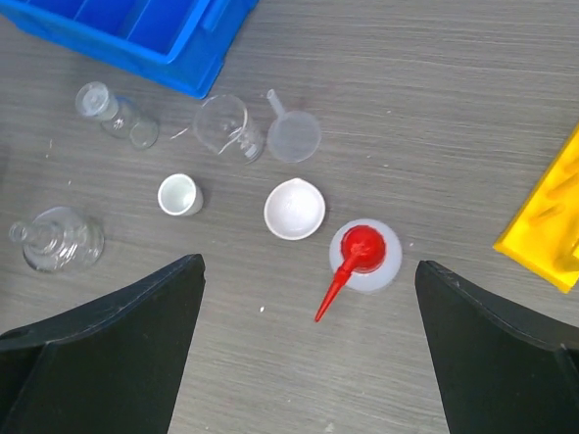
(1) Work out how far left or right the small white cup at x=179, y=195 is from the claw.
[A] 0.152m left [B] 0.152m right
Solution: A
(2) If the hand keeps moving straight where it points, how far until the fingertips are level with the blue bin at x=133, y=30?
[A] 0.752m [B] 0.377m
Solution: B
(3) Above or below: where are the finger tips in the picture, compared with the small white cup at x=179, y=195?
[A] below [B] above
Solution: A
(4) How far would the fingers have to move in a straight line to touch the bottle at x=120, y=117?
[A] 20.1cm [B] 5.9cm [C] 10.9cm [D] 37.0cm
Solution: D
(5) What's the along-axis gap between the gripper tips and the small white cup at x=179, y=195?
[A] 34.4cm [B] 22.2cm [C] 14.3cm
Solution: B
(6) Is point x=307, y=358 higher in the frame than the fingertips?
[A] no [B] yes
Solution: A
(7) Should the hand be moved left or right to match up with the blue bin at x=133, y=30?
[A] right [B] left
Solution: B
